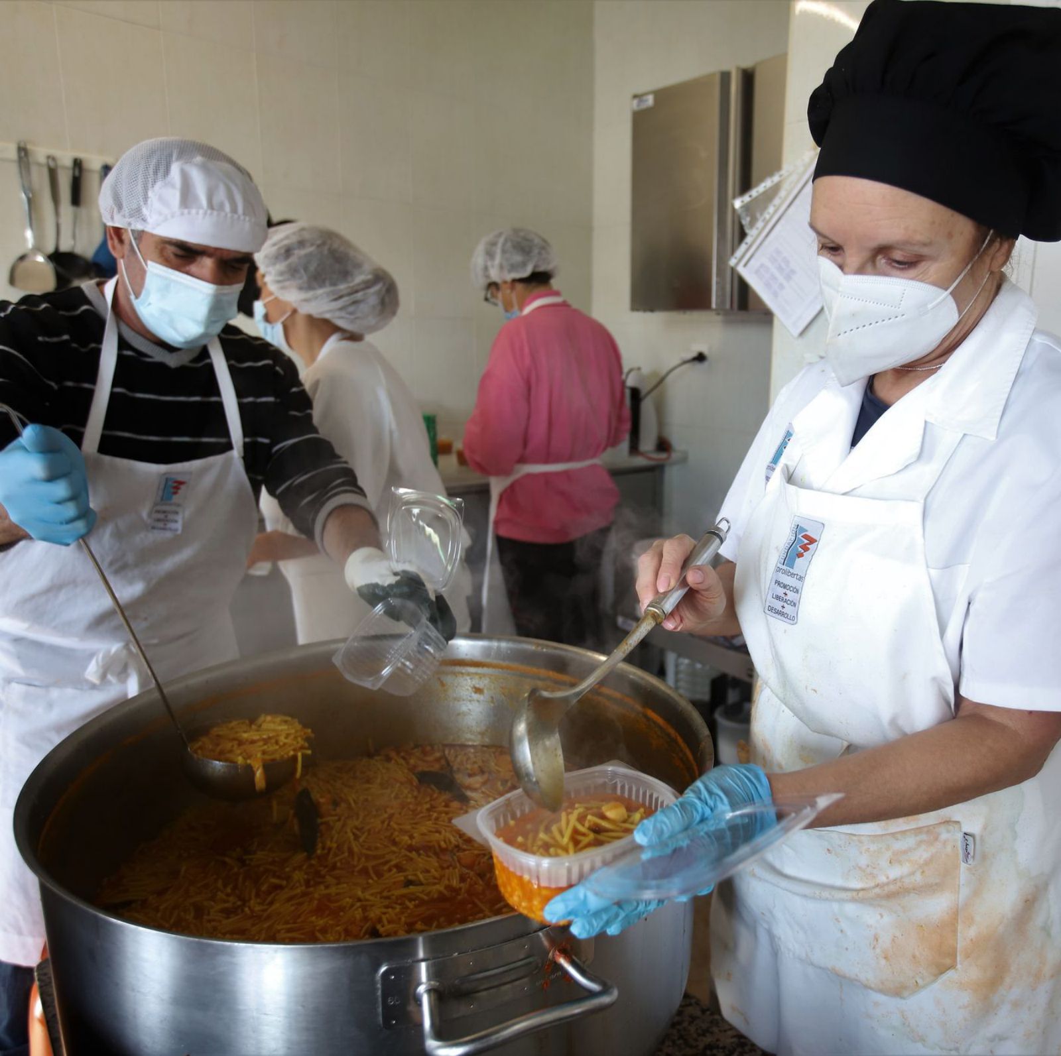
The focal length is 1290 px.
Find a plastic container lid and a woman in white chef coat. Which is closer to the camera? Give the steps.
Plastic container lid: pixel (705, 852), depth ~ 97.4 cm
Woman in white chef coat: pixel (345, 405), depth ~ 215.2 cm
Depths: 97.4 < 215.2
Closer: plastic container lid
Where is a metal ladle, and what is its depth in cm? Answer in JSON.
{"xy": [555, 704], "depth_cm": 122.4}
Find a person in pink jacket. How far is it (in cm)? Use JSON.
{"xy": [546, 438], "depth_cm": 282.3}
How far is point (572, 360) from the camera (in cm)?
277.1
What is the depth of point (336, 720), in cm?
162.0
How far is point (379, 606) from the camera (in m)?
1.529
